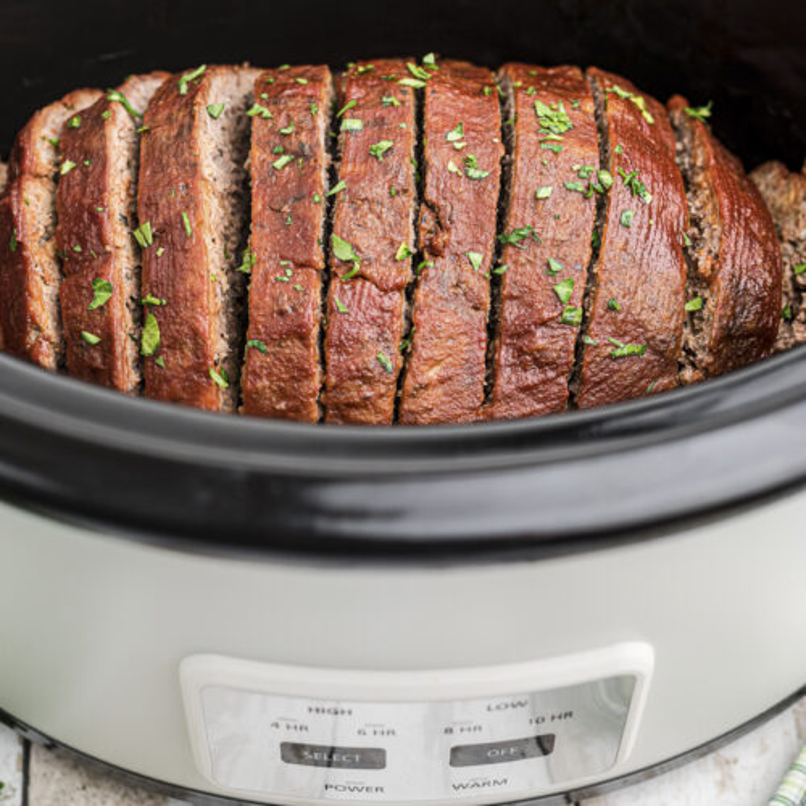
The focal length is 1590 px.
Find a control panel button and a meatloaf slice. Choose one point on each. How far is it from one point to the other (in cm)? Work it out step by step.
Control panel button: at (502, 751), depth ≈ 42.4 cm
Meatloaf slice: at (453, 245), depth ≈ 45.7 cm
Offset in the image plane ≈ 13.9 cm
Depth offset = 45.7 - 42.4 = 3.3 cm
Distance = √(offset in the image plane² + depth offset²) = √(13.9² + 3.3²) = 14.3 cm
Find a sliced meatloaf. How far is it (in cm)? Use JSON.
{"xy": [373, 244], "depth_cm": 45.5}
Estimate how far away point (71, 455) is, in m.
0.344
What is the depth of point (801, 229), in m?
0.514
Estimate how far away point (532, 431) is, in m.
0.349
